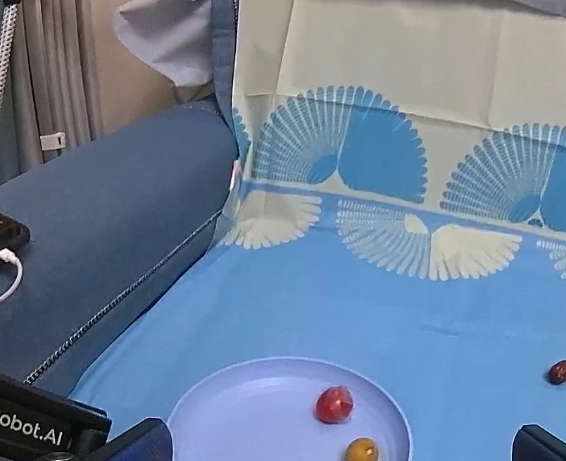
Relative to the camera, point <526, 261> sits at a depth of 66.2 cm.
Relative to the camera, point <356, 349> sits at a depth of 53.0 cm.
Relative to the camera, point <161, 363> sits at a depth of 50.1 cm.
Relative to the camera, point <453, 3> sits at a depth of 67.7 cm.
